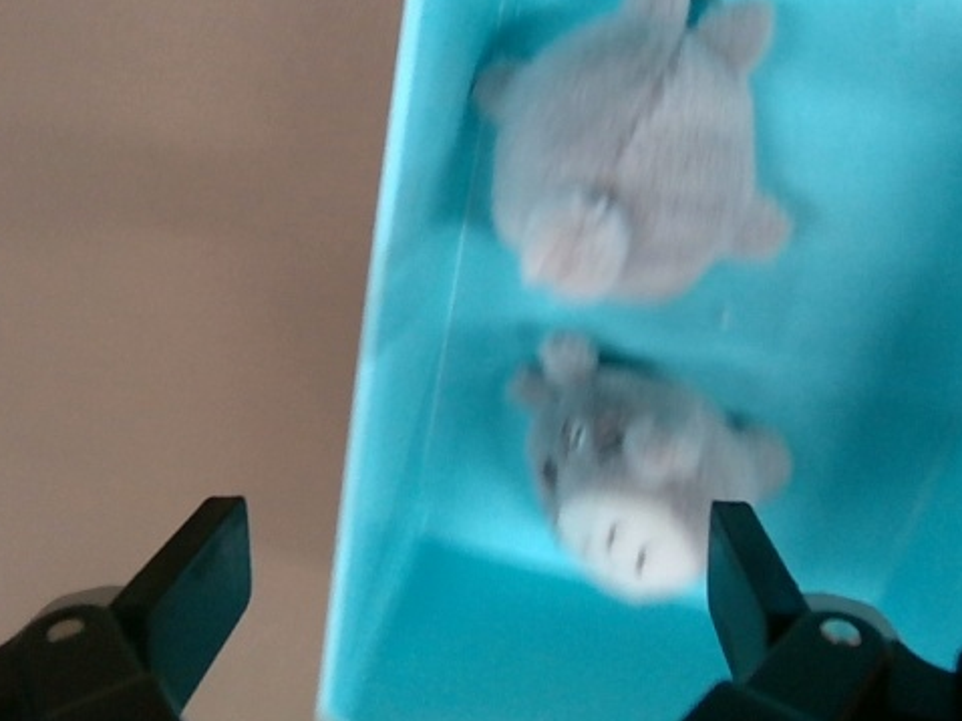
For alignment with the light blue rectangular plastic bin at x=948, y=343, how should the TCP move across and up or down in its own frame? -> Needs 7.1 inches to the right and 0.4 inches up to point at the light blue rectangular plastic bin.
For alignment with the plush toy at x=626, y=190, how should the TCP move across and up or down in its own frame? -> Needs 1.5 inches to the right and 2.9 inches up to point at the plush toy at x=626, y=190.
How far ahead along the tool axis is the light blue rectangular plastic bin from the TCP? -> Approx. 6.0 inches.
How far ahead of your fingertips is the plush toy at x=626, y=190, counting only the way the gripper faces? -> Around 2.8 inches to go.
